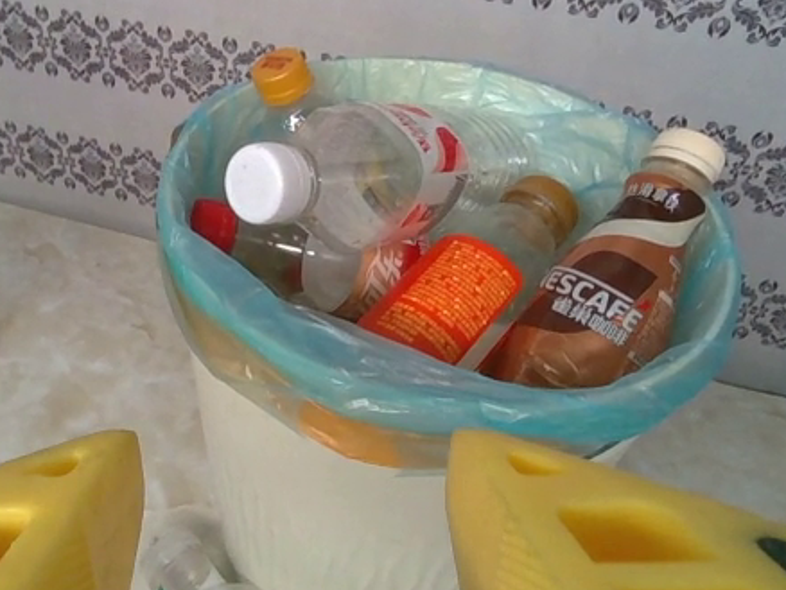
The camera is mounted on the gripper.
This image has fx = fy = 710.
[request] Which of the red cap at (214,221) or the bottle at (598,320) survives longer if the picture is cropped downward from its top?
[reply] the bottle
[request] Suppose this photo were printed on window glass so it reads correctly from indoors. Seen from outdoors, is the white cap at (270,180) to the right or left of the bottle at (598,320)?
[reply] right
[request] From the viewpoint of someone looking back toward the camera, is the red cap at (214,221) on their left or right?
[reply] right
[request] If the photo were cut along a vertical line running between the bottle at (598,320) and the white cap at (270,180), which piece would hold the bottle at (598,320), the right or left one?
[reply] right
